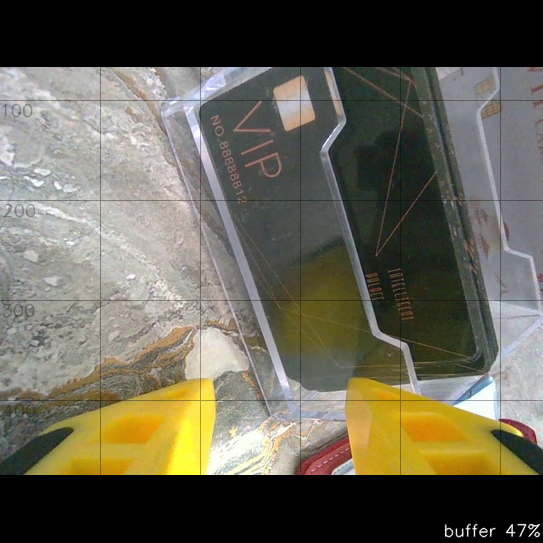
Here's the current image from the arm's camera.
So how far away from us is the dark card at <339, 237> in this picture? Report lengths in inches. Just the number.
3.3
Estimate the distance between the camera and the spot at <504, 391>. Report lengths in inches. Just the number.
9.4
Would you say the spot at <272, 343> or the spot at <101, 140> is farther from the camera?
spot at <272, 343>
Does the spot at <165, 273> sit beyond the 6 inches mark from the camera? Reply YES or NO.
NO
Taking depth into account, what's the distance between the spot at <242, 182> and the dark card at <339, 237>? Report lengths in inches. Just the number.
1.2
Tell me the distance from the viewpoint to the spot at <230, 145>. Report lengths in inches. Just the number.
3.5
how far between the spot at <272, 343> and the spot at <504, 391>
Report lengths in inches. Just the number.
8.8
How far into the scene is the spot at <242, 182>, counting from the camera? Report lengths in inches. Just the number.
3.6
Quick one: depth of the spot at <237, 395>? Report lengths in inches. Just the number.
4.1
